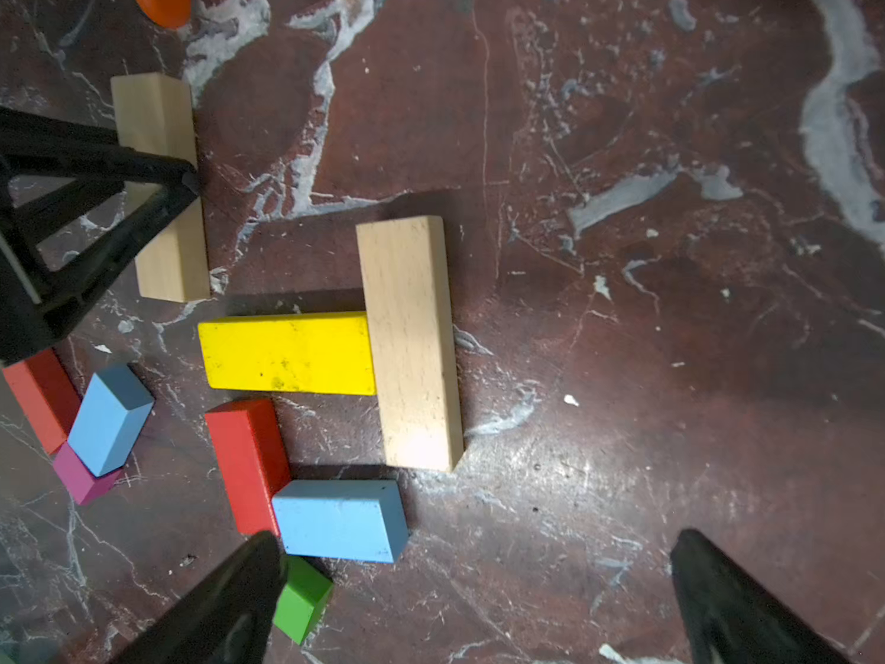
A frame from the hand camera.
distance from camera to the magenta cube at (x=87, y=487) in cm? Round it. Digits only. 24
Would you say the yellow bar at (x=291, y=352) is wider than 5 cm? no
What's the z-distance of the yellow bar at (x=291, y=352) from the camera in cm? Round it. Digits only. 17
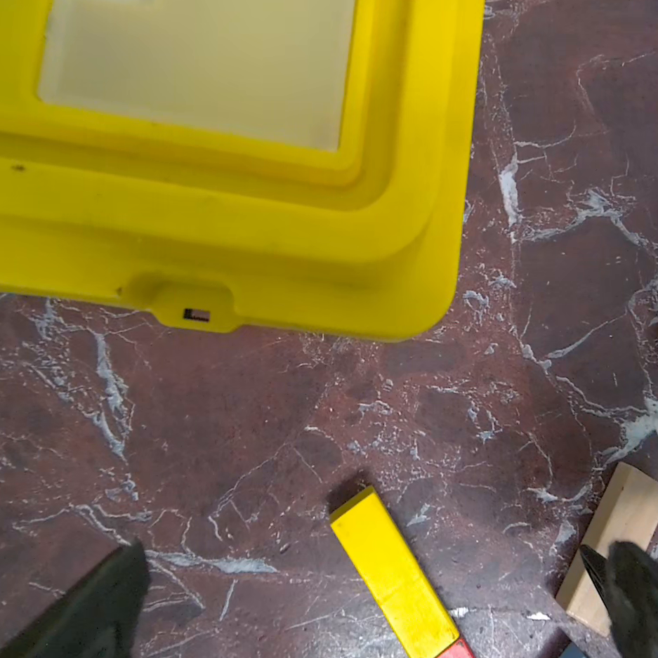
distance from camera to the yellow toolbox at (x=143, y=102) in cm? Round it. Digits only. 11
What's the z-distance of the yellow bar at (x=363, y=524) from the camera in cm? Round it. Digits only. 26
